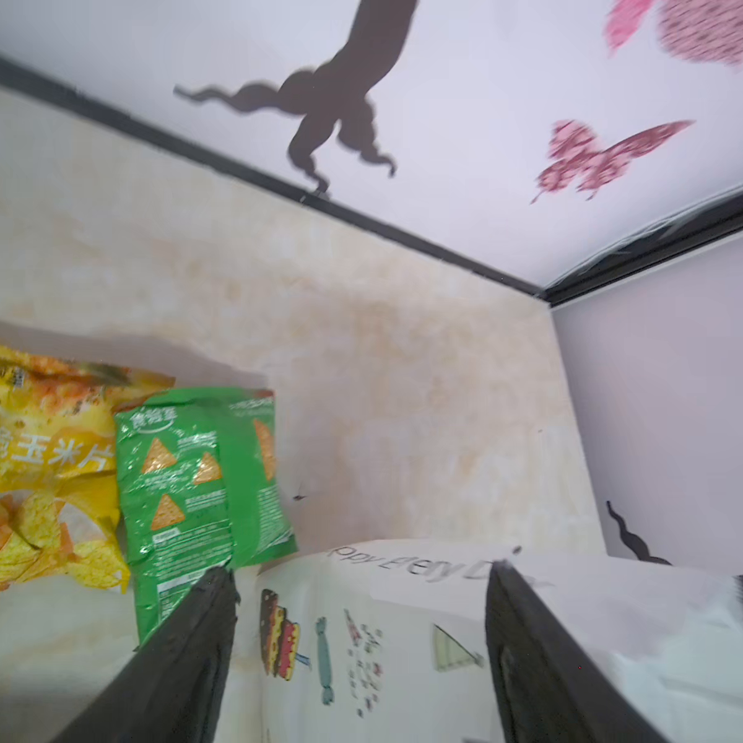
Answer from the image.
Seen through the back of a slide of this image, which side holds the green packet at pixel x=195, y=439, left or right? Right
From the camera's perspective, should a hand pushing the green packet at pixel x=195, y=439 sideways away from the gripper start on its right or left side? Right
